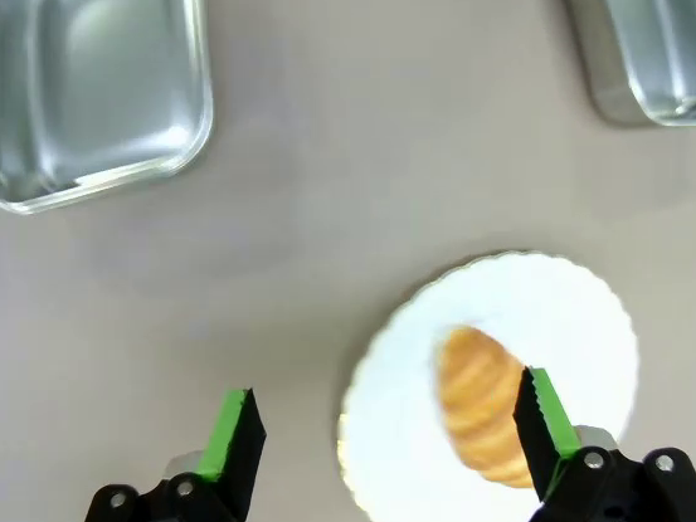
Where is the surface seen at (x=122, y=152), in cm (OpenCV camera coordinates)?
(-12.9, -6.2, 23.6)

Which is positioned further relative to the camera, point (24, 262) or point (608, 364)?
point (608, 364)

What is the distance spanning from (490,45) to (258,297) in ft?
0.701

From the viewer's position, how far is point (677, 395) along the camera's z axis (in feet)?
1.082

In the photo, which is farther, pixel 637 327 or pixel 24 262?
pixel 637 327

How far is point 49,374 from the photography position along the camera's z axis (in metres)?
0.242

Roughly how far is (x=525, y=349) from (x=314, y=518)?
0.187m

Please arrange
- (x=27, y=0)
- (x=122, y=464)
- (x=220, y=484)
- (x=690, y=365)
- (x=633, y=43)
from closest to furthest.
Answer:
(x=220, y=484) < (x=27, y=0) < (x=122, y=464) < (x=633, y=43) < (x=690, y=365)

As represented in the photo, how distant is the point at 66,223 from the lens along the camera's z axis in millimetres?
234

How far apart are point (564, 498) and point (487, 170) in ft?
0.736

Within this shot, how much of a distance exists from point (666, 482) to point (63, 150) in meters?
0.304

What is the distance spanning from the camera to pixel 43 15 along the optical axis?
0.682 ft

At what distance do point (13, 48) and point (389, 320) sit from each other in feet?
0.925

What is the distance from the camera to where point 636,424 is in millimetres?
324

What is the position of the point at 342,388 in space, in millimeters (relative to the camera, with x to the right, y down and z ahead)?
(-3, 78, 274)

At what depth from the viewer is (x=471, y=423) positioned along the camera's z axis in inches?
10.14

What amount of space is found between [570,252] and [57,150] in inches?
13.20

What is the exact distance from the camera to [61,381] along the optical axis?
0.244m

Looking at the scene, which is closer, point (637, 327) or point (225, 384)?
point (225, 384)

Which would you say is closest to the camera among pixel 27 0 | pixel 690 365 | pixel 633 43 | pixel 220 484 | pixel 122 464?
pixel 220 484

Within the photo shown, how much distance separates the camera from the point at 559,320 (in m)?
0.283

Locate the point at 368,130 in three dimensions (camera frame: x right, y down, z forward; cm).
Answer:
(1.2, -7.6, 25.6)

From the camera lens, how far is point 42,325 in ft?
0.780
